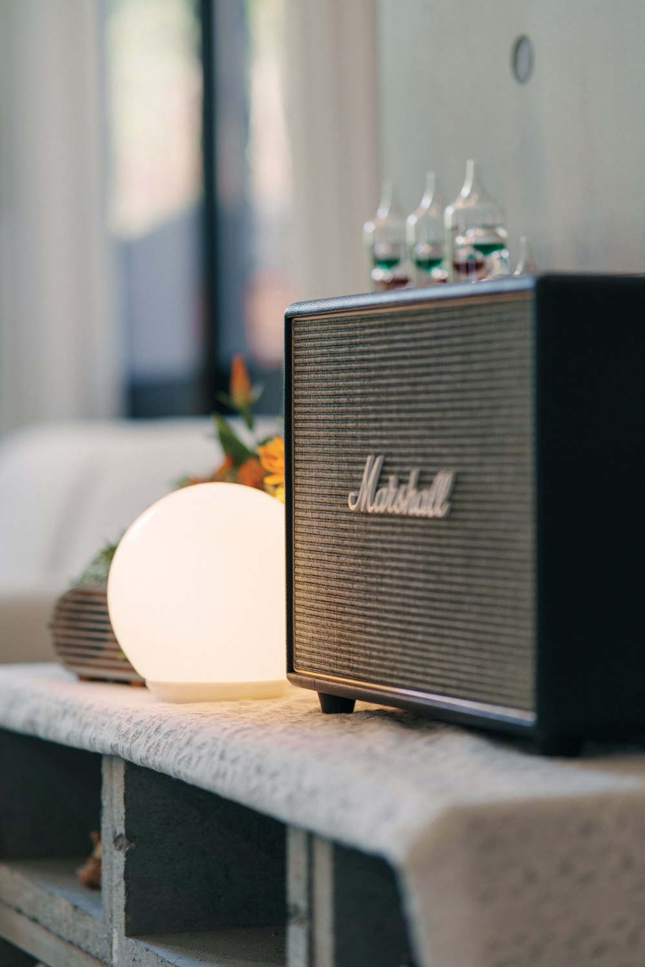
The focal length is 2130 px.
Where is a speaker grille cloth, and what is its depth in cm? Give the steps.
Position in the image: (412, 561)
Endpoints: (409, 309), (424, 692)
Span in pixels = √((424 − 409)² + (692 − 309)²) = 383 px
Actual span ≈ 26.8 cm
Depth = focal length × actual span ÷ span in pixels = 2130 × 26.8 ÷ 383 = 149.0 cm
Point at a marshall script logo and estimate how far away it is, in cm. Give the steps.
Position in the image: (401, 493)
Endpoints: (353, 490), (449, 497)
Span in pixels = √((449 − 353)² + (497 − 490)²) = 96 px
Actual span ≈ 6.8 cm
Depth = focal length × actual span ÷ span in pixels = 2130 × 6.8 ÷ 96 = 150.9 cm
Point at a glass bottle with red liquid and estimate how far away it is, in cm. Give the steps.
Position in the image: (475, 232)
Endpoints: (471, 158), (476, 280)
Span in pixels = √((476 − 471)² + (280 − 158)²) = 122 px
Actual span ≈ 10.6 cm
Depth = focal length × actual span ÷ span in pixels = 2130 × 10.6 ÷ 122 = 185.1 cm
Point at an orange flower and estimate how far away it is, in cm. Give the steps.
Position in the image: (274, 465)
Endpoints: (271, 440), (282, 503)
Span in pixels = √((282 − 271)² + (503 − 440)²) = 64 px
Actual span ≈ 5.4 cm
Depth = focal length × actual span ÷ span in pixels = 2130 × 5.4 ÷ 64 = 179.7 cm
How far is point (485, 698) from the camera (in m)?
1.442
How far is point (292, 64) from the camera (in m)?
2.414
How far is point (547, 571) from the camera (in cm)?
139.9
